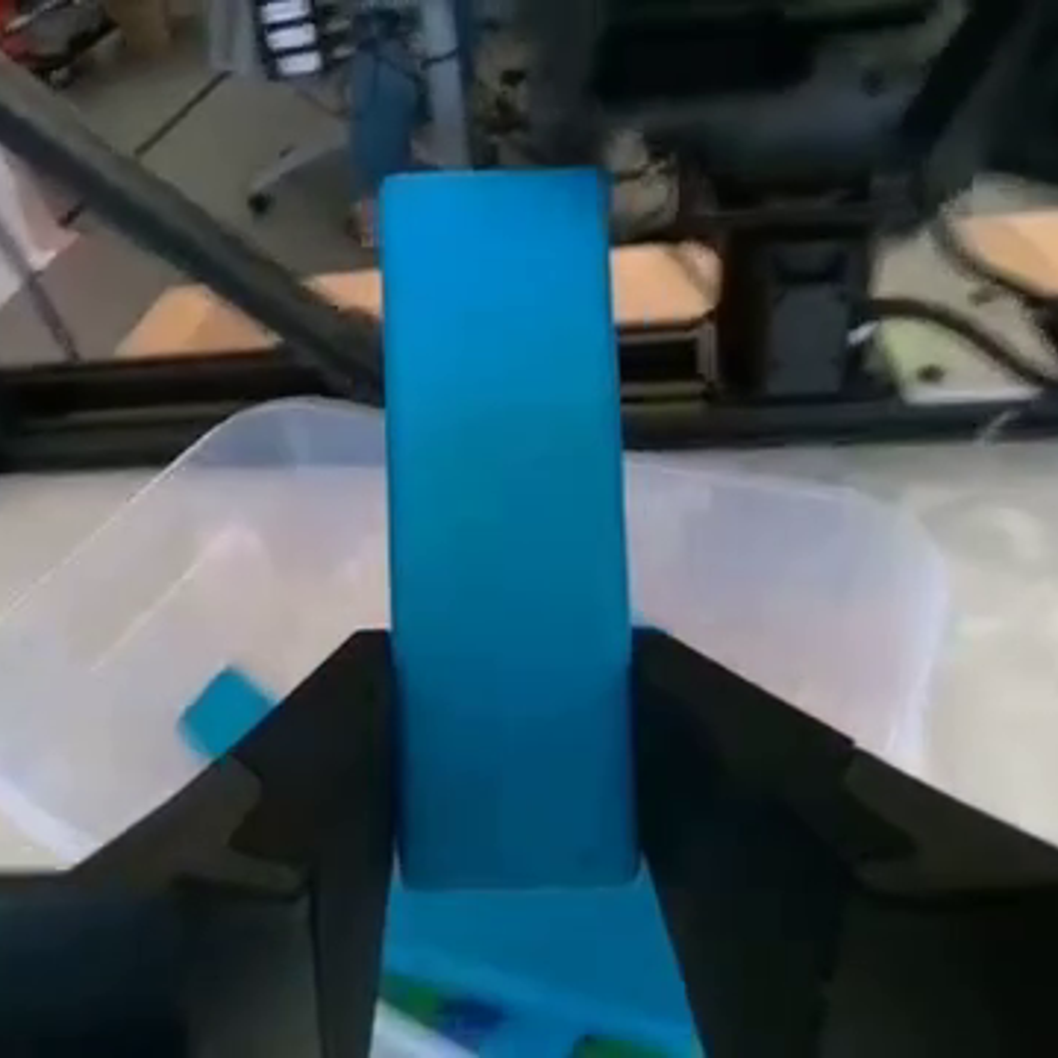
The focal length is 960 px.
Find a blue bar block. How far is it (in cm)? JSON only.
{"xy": [509, 598], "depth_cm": 9.6}
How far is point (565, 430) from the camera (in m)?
0.098
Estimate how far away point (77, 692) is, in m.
0.330
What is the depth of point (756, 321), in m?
0.341
